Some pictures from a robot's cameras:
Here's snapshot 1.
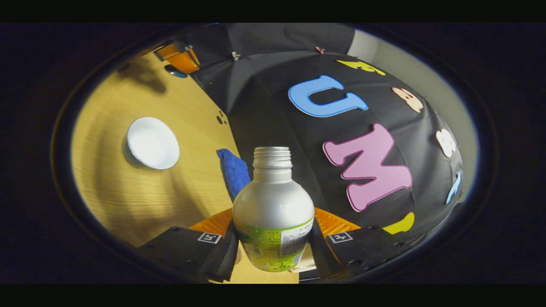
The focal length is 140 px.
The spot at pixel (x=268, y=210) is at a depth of 3.1 inches.
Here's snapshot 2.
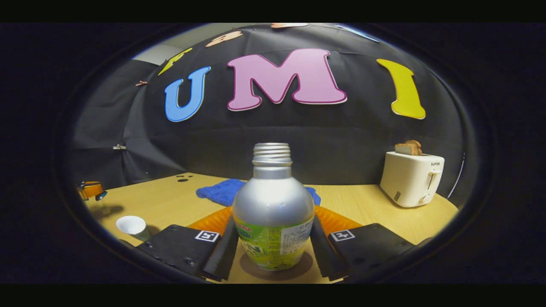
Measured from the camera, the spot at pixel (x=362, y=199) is 12.8 inches away.
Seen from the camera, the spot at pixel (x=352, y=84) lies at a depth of 12.1 inches.
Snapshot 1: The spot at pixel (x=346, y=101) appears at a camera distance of 19.5 inches.
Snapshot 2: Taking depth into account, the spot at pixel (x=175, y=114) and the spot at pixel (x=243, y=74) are 14.6 inches apart.
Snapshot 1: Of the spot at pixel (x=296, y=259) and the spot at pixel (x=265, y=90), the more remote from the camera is the spot at pixel (x=265, y=90).
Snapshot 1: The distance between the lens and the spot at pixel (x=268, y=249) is 3.2 inches.
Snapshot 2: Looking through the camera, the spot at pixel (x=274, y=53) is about 13.2 inches away.
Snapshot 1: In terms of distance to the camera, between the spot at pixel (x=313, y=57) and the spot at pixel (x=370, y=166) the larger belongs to the spot at pixel (x=313, y=57).
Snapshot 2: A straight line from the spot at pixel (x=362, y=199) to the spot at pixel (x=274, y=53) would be 23.5 inches long.
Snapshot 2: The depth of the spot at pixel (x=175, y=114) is 18.7 inches.
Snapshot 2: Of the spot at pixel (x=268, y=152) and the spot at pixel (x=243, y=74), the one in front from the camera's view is the spot at pixel (x=268, y=152).
